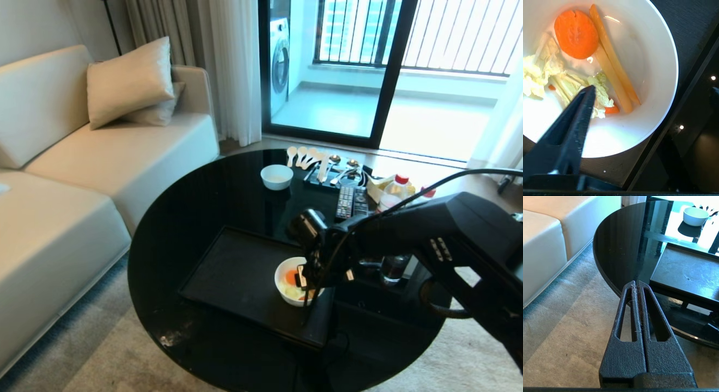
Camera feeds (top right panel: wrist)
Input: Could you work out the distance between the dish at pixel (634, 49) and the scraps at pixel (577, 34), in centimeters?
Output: 4.7 cm.
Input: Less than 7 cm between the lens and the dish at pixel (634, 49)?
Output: No.
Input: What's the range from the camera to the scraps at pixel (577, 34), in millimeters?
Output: 141 mm.
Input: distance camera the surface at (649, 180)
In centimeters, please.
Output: 19.3 cm.
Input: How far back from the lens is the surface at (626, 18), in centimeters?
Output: 13.7 cm.
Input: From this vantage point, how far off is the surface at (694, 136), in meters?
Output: 0.178 m.
